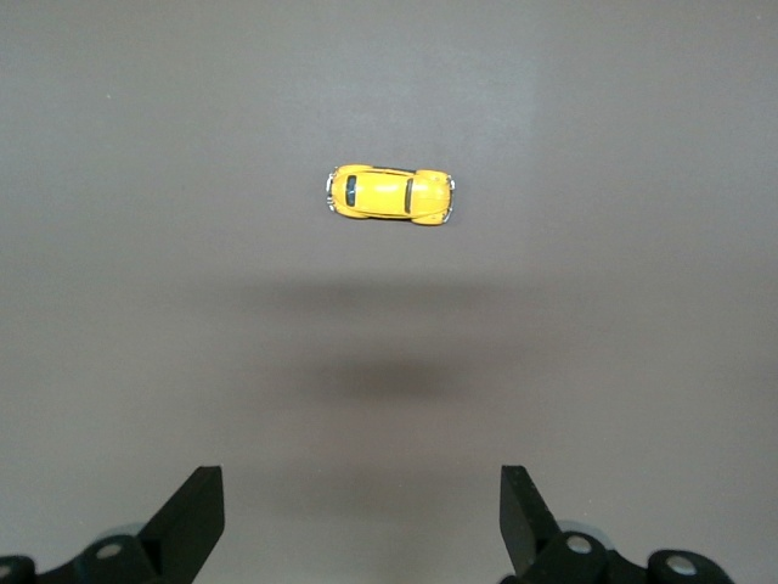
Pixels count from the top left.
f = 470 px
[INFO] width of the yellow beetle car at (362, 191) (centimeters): 4
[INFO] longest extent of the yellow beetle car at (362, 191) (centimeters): 11
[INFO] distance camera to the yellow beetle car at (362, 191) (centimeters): 40
